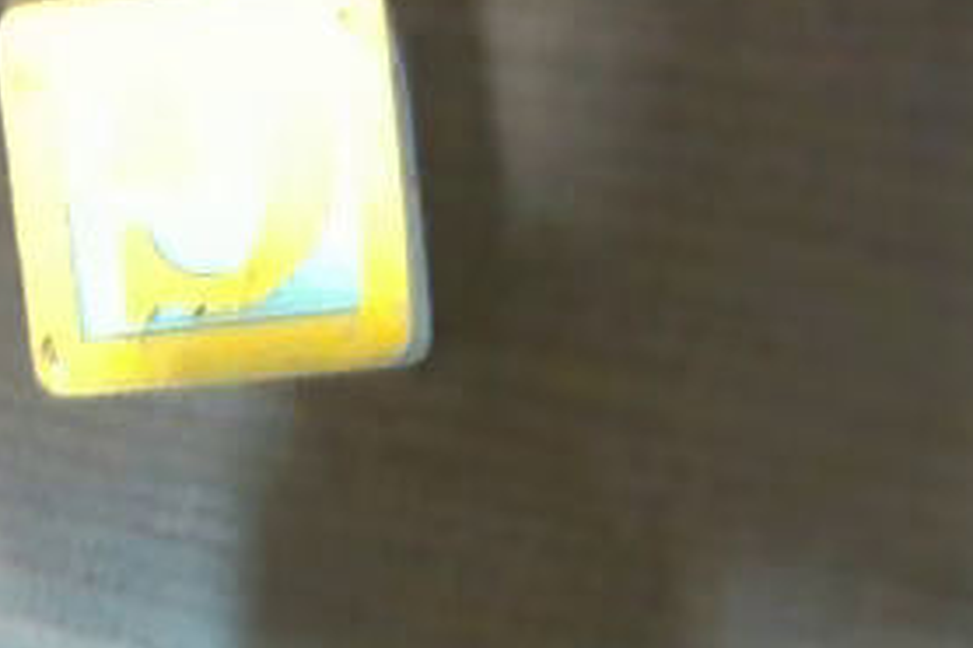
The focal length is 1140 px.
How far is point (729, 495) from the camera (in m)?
0.115
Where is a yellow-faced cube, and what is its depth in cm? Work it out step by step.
Location: (197, 78)
Edge pixels: (16, 195), (412, 151)
Apparent span = sqrt((412 - 16)^2 + (195 - 151)^2) = 398 px
Physical span ≈ 3.1 cm
Depth = focal length * physical span / apparent span = 1140 * 3.1 / 398 = 8.9 cm
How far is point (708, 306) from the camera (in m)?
0.113
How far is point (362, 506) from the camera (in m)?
0.119
